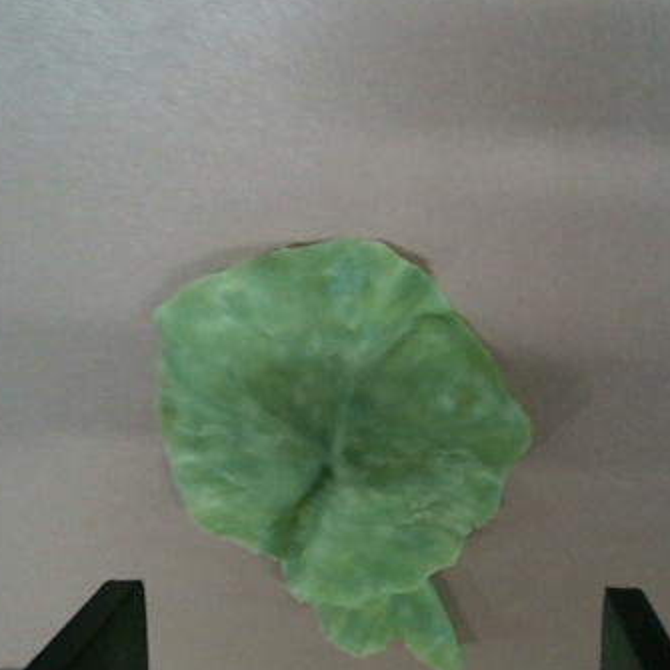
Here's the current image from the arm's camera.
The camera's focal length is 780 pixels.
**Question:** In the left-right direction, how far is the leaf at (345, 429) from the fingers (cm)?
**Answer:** 1.3 centimeters to the left.

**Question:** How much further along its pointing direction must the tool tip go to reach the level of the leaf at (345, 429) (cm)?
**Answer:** ~6.6 centimeters.

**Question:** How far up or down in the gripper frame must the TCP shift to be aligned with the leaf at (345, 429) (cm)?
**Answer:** 2.8 centimeters up.

